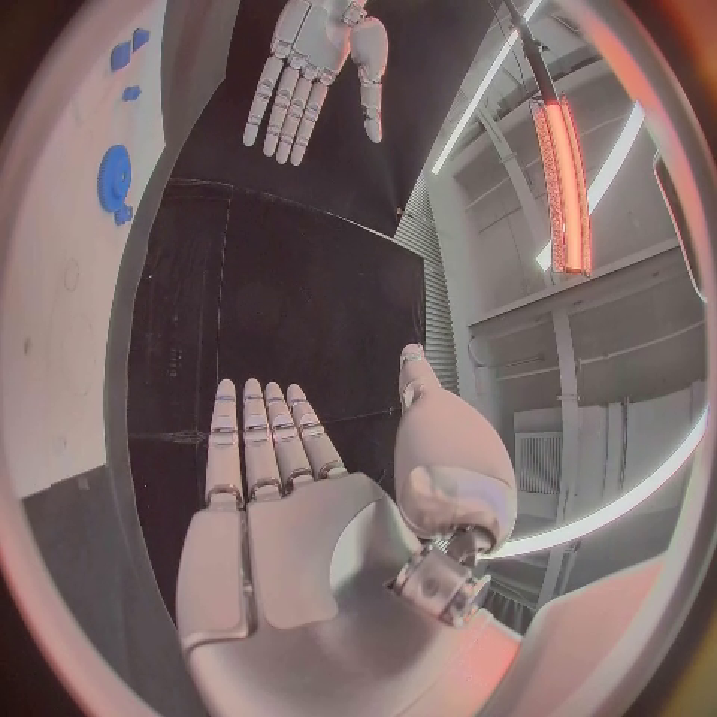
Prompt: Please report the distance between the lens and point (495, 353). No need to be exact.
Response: 179 centimeters

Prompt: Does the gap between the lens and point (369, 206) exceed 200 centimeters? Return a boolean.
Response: False

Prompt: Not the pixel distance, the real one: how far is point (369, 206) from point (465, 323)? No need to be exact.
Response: 137 centimeters

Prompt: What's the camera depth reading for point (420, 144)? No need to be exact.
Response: 75 centimeters

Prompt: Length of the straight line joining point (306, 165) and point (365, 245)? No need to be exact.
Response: 44 centimeters

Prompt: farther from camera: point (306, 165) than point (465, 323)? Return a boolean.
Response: False

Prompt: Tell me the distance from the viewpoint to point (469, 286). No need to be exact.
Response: 196 centimeters

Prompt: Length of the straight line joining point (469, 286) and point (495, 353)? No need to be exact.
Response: 65 centimeters

